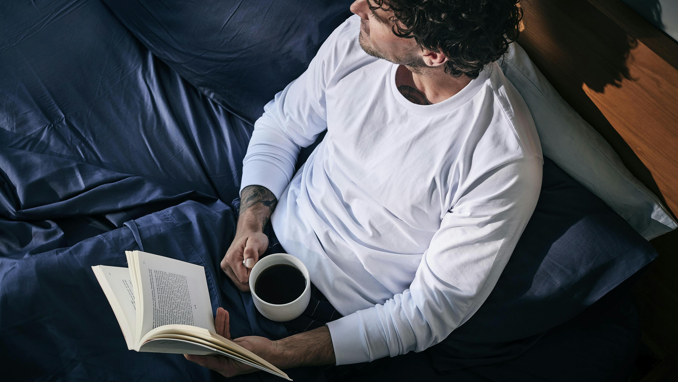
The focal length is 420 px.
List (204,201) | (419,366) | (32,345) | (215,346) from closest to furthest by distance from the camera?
(215,346)
(32,345)
(419,366)
(204,201)

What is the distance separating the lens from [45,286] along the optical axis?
0.86m

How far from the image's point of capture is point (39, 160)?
1.15 metres

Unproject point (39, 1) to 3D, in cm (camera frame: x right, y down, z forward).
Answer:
(-107, -68, 149)

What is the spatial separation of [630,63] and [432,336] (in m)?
0.66

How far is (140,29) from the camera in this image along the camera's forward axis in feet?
4.82

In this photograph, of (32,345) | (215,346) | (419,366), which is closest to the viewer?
(215,346)

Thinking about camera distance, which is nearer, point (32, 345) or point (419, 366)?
point (32, 345)

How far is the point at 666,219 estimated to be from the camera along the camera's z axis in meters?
0.83

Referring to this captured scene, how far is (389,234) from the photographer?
98 centimetres

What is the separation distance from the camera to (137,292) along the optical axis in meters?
0.75

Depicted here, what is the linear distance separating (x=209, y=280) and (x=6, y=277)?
1.31 ft

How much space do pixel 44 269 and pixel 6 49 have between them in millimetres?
965

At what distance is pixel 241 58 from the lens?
1.33 meters

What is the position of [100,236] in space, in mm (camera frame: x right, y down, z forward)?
(-569, 107, 989)

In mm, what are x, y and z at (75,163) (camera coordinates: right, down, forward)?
(-740, -77, 1168)

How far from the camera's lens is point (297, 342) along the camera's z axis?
92 cm

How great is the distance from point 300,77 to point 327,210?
1.39 feet

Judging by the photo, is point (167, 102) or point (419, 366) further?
point (167, 102)

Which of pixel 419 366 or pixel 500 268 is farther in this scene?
pixel 419 366

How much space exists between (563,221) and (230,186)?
928 millimetres

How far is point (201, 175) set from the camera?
128 centimetres

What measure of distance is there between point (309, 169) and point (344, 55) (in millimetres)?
339
